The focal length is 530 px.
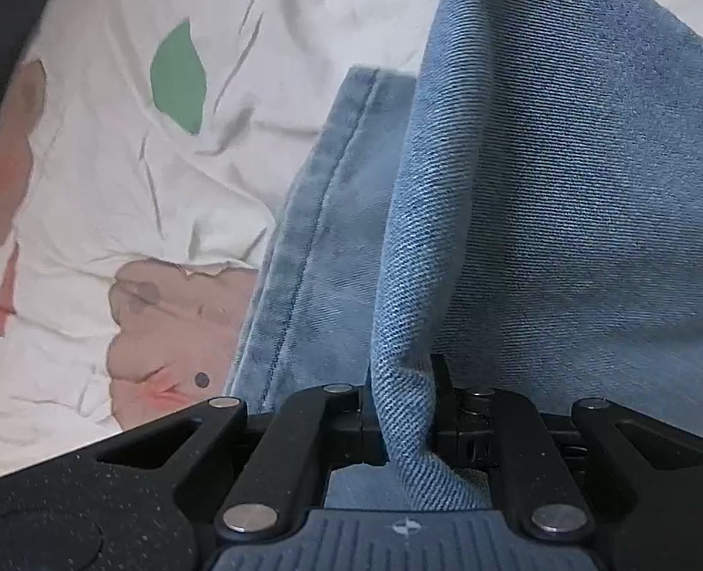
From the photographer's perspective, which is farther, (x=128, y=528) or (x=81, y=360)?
(x=81, y=360)

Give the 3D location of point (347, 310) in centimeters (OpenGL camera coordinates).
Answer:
(-0.2, -1.1, -23.3)

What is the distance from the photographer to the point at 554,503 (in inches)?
2.40

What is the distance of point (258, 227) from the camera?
305mm

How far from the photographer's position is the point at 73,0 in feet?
1.185

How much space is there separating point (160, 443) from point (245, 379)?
0.512ft

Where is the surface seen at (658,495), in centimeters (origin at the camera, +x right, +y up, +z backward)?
(4.0, -3.0, -5.9)

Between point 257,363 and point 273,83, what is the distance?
16.2cm

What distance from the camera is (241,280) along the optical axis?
12.29 inches

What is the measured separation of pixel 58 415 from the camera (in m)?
0.384

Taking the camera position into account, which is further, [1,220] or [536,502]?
[1,220]

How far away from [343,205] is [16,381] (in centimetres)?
37.1

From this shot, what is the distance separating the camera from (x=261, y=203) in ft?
0.989

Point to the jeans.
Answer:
(592, 185)

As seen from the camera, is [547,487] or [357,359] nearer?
[547,487]

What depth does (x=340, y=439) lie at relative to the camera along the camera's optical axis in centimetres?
9.3

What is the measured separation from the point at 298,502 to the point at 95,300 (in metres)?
0.351

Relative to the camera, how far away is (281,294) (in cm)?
24.1
